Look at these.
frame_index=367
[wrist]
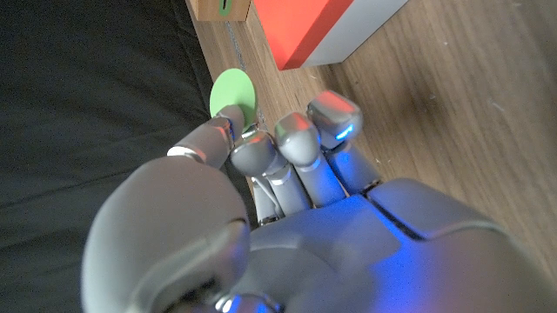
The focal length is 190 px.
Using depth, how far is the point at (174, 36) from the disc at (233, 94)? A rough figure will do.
Taking depth into account, the point at (174, 36) and the disc at (233, 94) are 712 millimetres apart.
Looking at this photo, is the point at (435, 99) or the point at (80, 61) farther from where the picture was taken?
Checking the point at (435, 99) against the point at (80, 61), the farther from the camera turns out to be the point at (80, 61).
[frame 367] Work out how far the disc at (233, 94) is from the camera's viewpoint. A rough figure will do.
The disc at (233, 94) sits 126 millimetres from the camera.
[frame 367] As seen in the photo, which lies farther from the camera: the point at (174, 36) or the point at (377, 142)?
Of the point at (174, 36) and the point at (377, 142), the one farther from the camera is the point at (174, 36).
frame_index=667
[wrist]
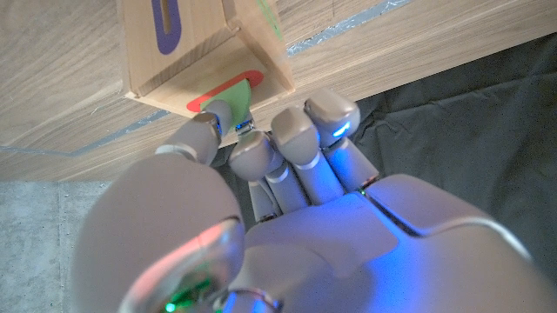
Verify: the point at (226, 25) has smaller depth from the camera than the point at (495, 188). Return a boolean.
true
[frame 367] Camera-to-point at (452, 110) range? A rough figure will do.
The point at (452, 110) appears at a camera distance of 140 millimetres.
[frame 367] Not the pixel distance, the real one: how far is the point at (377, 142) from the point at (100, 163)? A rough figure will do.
The distance from the point at (377, 142) to the point at (100, 163) is 679 millimetres.
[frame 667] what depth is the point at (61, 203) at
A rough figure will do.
Judging by eye, the point at (61, 203) is 545 millimetres from the camera.
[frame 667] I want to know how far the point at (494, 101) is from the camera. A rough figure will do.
Looking through the camera, the point at (494, 101) is about 418 millimetres away.
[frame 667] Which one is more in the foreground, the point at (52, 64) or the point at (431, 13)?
Of the point at (431, 13) and the point at (52, 64), the one nearer the lens is the point at (52, 64).
